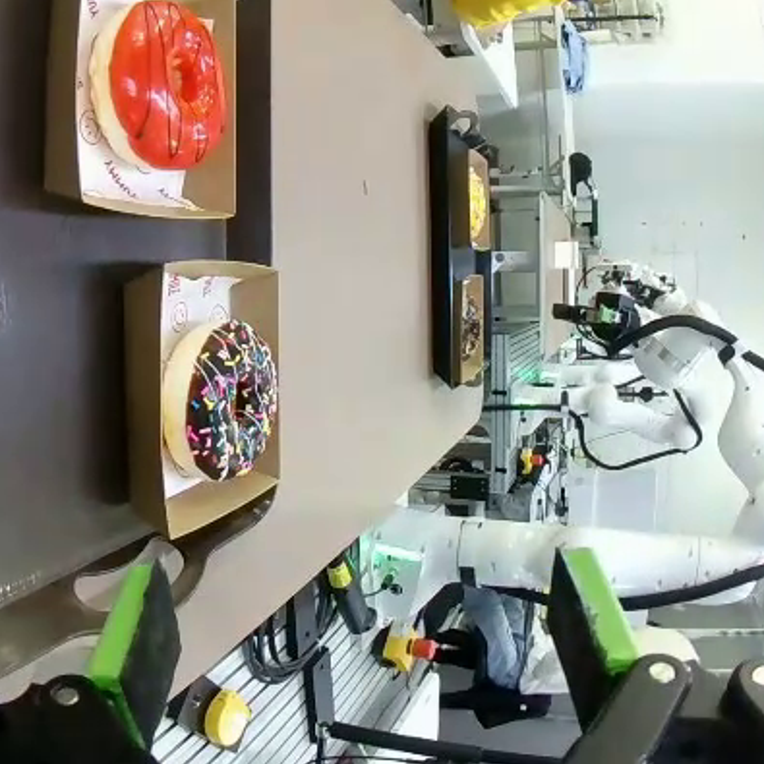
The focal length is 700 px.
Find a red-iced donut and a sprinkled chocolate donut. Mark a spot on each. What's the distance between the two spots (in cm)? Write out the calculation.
Red-iced donut: pixel (155, 64), depth ≈ 31.9 cm
Sprinkled chocolate donut: pixel (219, 383), depth ≈ 38.4 cm
Offset in the image plane ≈ 16.2 cm
Depth offset = 38.4 − 31.9 = 6.5 cm
Straight-line distance = √(offset in the image plane² + depth offset²) = √(16.2² + 6.5²) = 17.5 cm
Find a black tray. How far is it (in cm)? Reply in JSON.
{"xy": [0, 275], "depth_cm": 28.5}
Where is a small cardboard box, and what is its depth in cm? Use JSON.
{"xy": [78, 151], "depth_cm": 29.3}
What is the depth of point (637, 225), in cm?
451.8
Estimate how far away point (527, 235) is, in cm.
281.3
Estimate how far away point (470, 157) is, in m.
0.971
